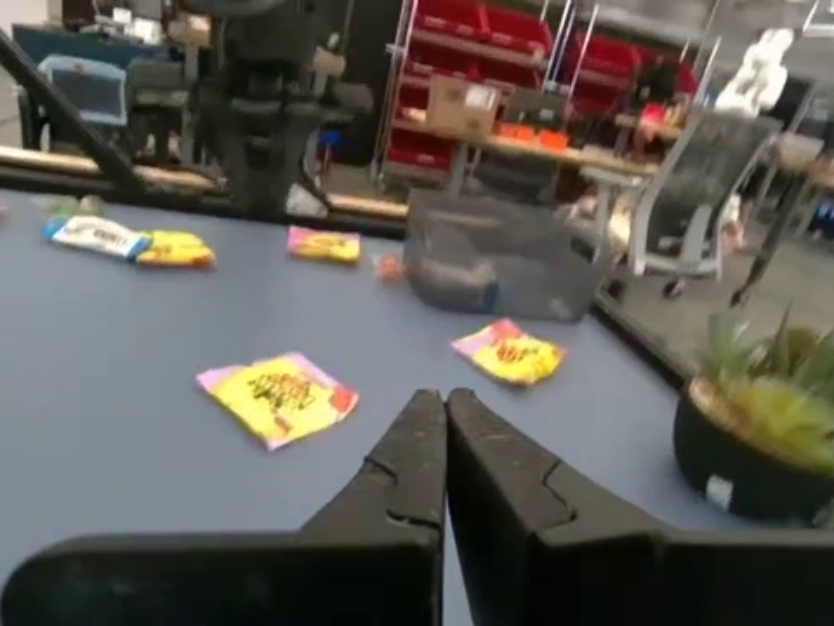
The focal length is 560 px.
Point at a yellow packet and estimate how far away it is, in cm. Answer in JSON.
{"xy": [511, 355], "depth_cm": 45.8}
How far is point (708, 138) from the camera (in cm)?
208.9
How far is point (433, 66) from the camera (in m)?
3.755
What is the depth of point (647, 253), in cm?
223.3
